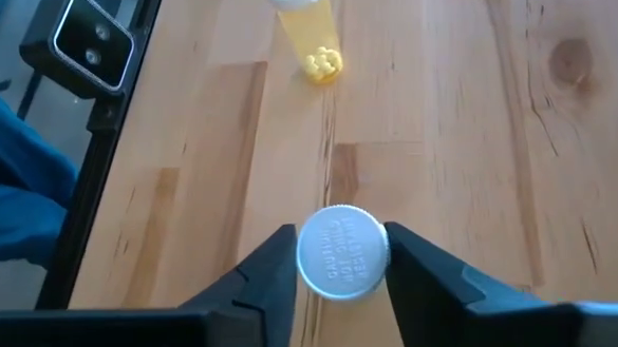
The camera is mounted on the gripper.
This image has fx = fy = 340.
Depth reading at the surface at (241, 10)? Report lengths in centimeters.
23 centimetres

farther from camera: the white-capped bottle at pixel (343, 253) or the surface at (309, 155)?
the surface at (309, 155)

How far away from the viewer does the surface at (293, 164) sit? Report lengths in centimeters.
18 centimetres

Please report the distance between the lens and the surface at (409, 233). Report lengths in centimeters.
10 centimetres

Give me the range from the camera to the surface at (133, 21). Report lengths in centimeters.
24 centimetres

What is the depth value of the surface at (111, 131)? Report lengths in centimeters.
21 centimetres

